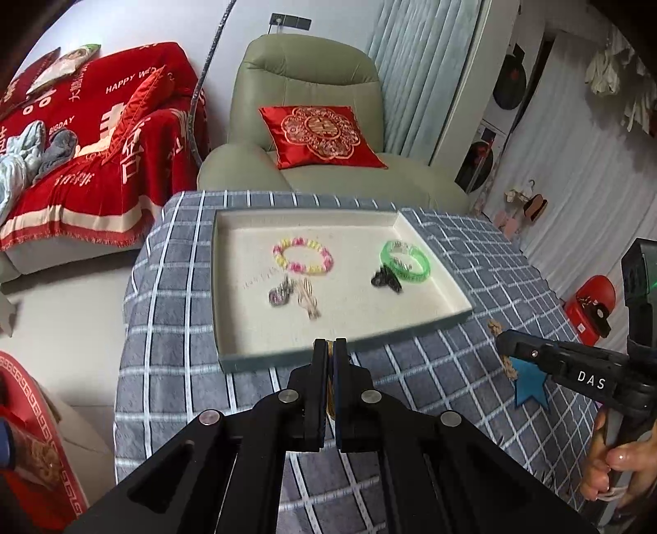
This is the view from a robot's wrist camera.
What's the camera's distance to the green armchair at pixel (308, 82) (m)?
Somewhere near 0.91 m.
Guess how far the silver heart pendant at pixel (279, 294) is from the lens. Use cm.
Maybe 26 cm.
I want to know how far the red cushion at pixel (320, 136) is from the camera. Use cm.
Approximately 81 cm.
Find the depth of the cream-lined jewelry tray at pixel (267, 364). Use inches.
The cream-lined jewelry tray at pixel (267, 364) sits about 8 in away.
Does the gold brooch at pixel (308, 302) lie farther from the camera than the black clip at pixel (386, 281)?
Nope.
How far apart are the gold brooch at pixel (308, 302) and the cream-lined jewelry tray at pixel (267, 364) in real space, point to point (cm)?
Just about 9 cm.
